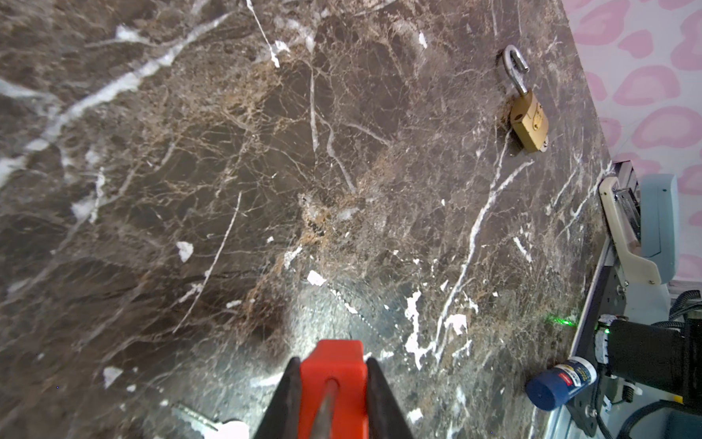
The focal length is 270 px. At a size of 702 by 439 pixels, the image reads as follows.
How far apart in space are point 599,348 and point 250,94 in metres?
0.449

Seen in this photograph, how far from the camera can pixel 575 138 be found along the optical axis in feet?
1.227

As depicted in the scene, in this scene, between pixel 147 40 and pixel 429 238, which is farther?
pixel 429 238

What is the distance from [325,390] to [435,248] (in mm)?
152

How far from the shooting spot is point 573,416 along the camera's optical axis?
319mm

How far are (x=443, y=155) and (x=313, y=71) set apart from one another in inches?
4.72

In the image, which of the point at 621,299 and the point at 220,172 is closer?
the point at 220,172

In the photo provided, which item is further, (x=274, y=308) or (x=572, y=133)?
(x=572, y=133)

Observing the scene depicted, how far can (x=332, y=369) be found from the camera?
0.081 meters

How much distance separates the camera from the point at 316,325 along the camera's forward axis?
5.93 inches

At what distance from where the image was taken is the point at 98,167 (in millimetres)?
101

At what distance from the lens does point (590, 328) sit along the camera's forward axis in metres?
0.349

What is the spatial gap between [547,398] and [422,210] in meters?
0.210

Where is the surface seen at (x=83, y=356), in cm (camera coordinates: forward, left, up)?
(9.5, 10.4, -5.0)

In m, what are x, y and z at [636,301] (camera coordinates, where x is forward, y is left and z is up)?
(0.435, -0.429, -0.115)

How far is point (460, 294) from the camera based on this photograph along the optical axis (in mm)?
224

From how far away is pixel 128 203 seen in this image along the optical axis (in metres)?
0.106
